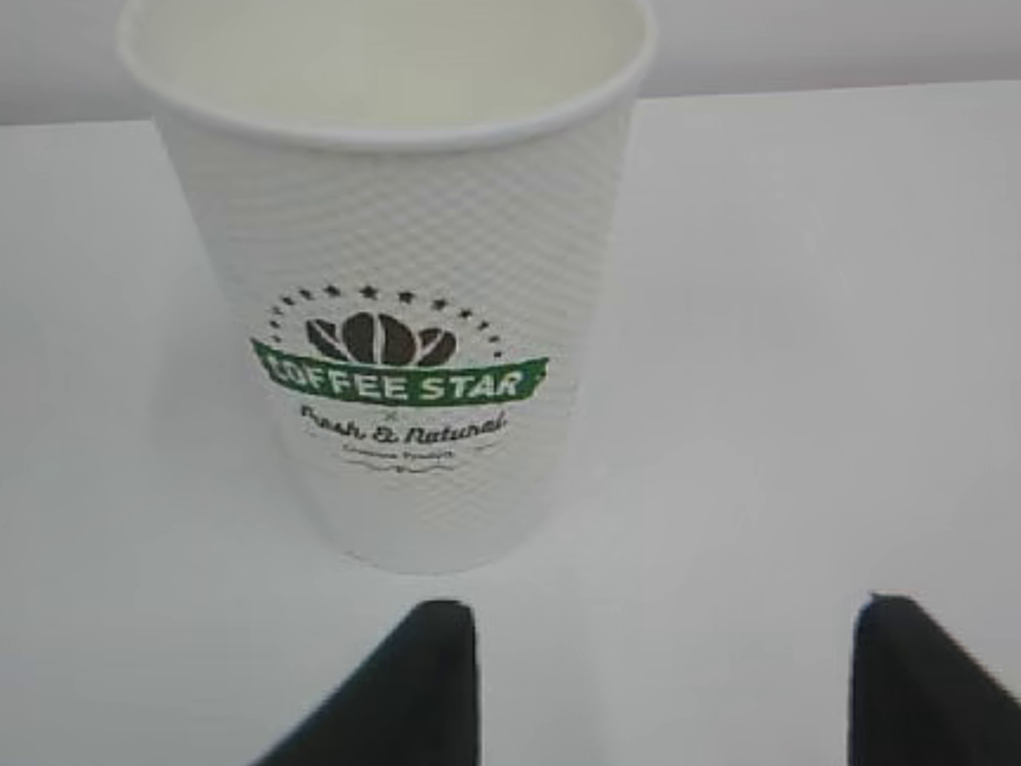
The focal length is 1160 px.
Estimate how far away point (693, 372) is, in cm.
31.3
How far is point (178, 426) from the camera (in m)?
0.286
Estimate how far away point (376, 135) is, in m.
0.172
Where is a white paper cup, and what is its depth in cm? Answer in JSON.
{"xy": [393, 100], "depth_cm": 24.9}
